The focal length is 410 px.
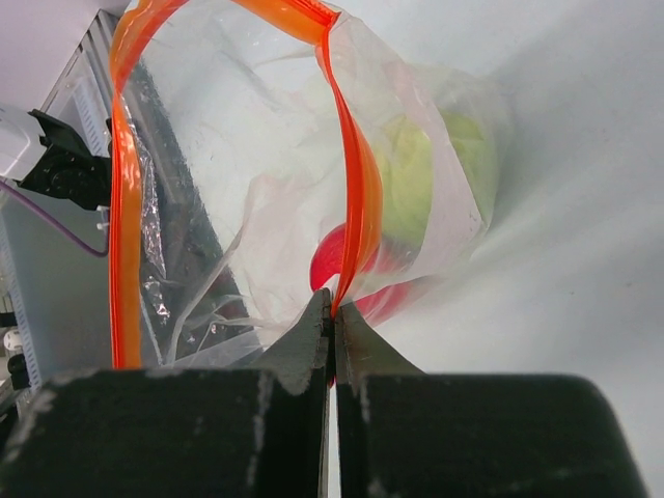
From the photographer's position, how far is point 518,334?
1.000ft

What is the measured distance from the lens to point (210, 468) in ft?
0.099

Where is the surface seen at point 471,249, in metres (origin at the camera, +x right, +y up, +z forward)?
(0.105, -0.004, 0.318)

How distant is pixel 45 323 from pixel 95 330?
7.16 inches

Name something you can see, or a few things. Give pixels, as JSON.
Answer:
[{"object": "red-orange zipper", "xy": [358, 176]}]

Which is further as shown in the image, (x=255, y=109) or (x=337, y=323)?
(x=255, y=109)

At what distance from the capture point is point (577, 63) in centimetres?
28.9

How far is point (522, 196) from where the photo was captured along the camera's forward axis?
1.003ft

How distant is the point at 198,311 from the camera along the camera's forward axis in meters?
0.497

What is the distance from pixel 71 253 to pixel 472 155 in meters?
0.661

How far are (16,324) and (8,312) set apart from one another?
1.26 inches

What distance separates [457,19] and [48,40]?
0.644m

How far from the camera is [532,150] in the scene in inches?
11.92

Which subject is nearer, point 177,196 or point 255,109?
point 255,109

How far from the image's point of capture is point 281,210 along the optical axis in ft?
1.450

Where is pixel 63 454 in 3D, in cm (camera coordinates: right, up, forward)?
(-2.1, -1.6, 3.1)

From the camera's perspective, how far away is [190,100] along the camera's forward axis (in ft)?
1.744

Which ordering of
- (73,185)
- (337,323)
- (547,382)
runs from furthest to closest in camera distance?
(73,185), (337,323), (547,382)
